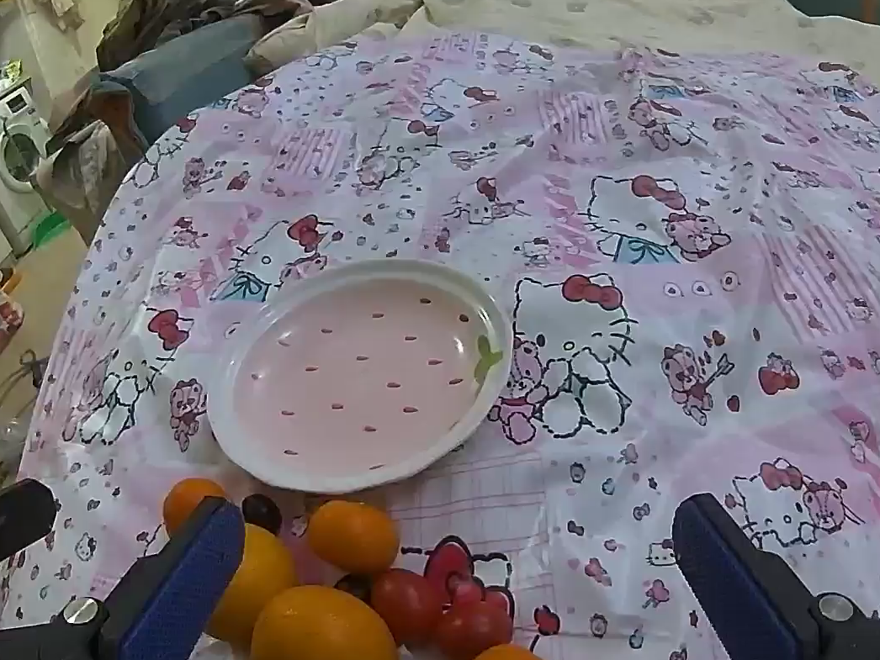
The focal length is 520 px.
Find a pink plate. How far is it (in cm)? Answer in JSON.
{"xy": [370, 367], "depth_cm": 34.6}
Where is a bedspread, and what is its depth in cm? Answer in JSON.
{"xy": [763, 288], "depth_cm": 31.8}
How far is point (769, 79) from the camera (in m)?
0.597
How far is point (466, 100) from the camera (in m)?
0.630
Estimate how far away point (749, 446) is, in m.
0.254
